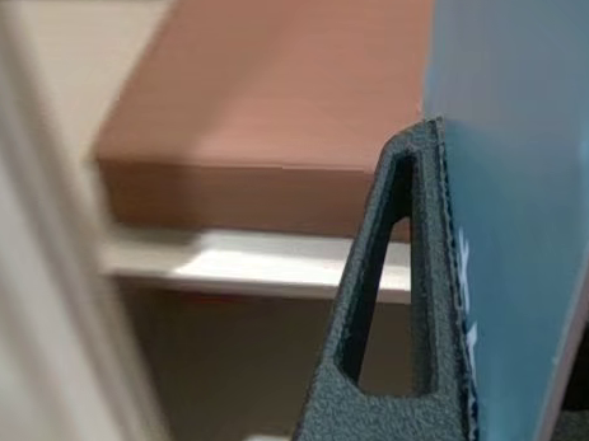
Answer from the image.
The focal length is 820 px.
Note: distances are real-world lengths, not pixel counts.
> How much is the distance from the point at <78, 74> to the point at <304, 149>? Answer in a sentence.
The distance of the point at <78, 74> from the point at <304, 149> is about 427 mm.
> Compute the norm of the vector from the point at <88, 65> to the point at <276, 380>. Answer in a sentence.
distance from the point at <88, 65> to the point at <276, 380> is roughly 468 mm
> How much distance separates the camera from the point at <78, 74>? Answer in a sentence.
The z-distance from the camera to the point at <78, 74> is 1033 mm.
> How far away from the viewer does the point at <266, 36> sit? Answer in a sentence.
The z-distance from the camera to the point at <266, 36> is 859 mm.
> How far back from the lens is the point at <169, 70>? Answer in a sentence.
As far as I can tell, the point at <169, 70> is 831 mm from the camera.
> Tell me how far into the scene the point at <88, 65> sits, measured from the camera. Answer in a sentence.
The distance between the camera and the point at <88, 65> comes out to 1042 mm.
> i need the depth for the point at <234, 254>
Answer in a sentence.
The range from the camera to the point at <234, 254> is 773 mm.
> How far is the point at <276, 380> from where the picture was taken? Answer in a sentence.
The point at <276, 380> appears at a camera distance of 1095 mm.
